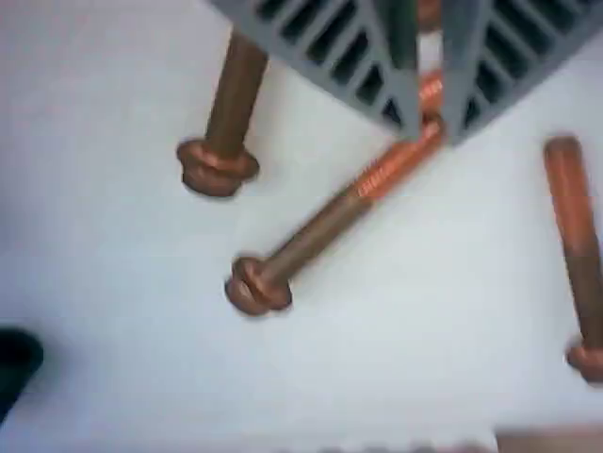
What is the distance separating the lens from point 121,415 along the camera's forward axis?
191mm

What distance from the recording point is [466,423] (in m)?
0.190

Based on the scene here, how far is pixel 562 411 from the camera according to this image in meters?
0.191

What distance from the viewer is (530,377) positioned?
0.201 m

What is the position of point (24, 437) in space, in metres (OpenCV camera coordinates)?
(-0.122, 0.093, 0.185)

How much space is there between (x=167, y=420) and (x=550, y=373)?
179 mm

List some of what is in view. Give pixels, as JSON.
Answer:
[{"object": "bolt", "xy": [310, 231]}]

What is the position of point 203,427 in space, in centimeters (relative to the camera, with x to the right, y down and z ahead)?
(-4.3, 8.8, 18.8)

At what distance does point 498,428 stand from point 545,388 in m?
0.031

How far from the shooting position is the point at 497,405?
0.194m

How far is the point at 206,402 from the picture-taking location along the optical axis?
0.194m

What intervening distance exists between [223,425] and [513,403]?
0.131 metres

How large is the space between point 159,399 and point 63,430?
0.042 m

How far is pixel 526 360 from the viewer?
8.07 inches

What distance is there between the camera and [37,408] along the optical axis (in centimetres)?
19.3
